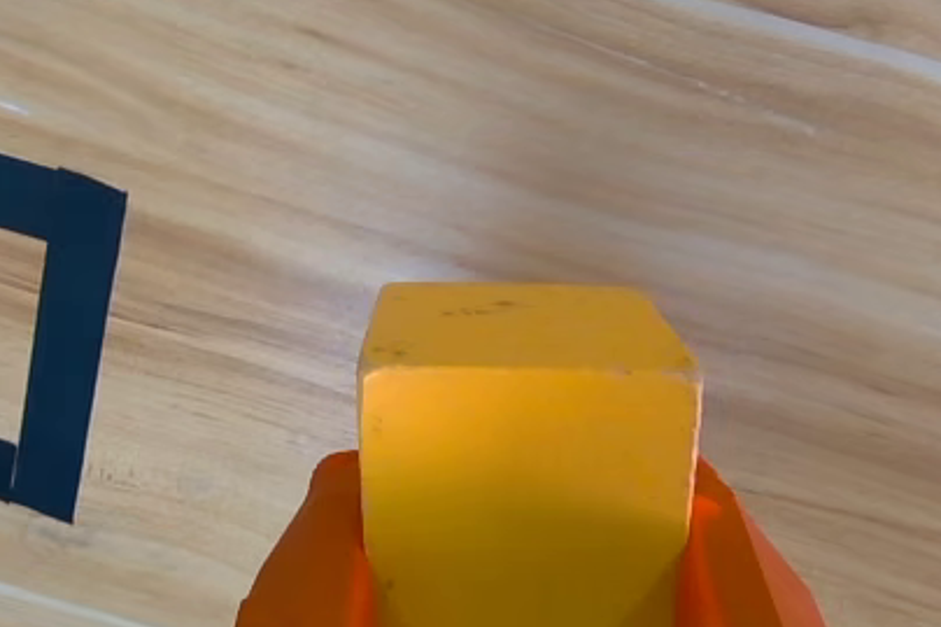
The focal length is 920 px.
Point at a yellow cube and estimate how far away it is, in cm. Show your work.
Position in the image: (529, 411)
Endpoints: (362, 468), (692, 468)
Size in pixels = 692 − 362 = 330 px
Actual size ≈ 4.2 cm
Distance = focal length × actual size / size in pixels = 920 × 4.2 / 330 = 11.7 cm
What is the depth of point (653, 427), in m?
0.11
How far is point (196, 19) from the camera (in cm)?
23.0
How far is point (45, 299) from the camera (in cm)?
25.6
